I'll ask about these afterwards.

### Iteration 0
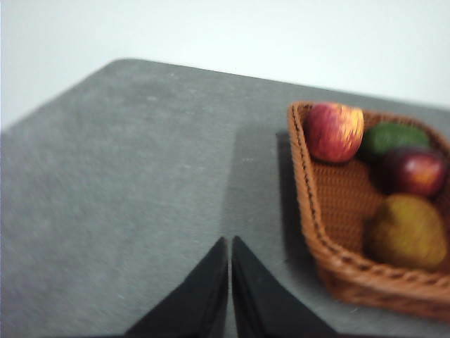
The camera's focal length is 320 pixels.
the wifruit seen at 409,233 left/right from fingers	5.4 inches right
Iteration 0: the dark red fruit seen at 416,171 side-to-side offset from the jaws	7.4 inches right

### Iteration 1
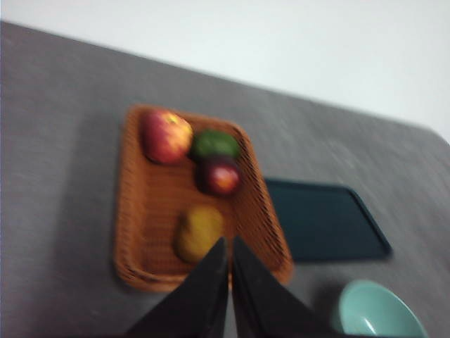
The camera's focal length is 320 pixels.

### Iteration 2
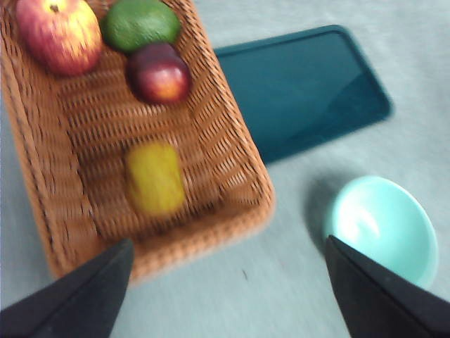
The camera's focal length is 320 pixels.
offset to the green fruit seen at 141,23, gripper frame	3.6 inches left, then 3.8 inches up, then 9.9 inches forward

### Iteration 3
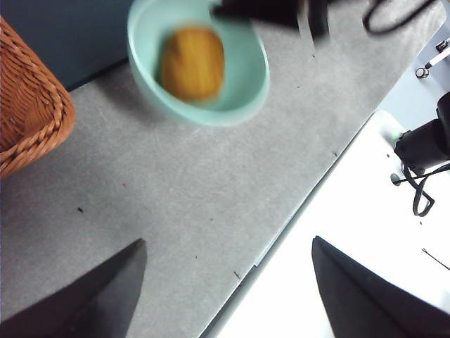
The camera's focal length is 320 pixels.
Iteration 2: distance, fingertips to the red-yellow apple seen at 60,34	10.6 inches
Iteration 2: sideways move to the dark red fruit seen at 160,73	2.7 inches left
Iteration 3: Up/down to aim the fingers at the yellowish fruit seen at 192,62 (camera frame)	up
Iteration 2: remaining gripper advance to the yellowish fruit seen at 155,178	6.3 inches
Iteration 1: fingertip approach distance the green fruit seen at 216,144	14.1 inches
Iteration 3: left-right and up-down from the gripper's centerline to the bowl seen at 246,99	0.6 inches right, then 1.0 inches up
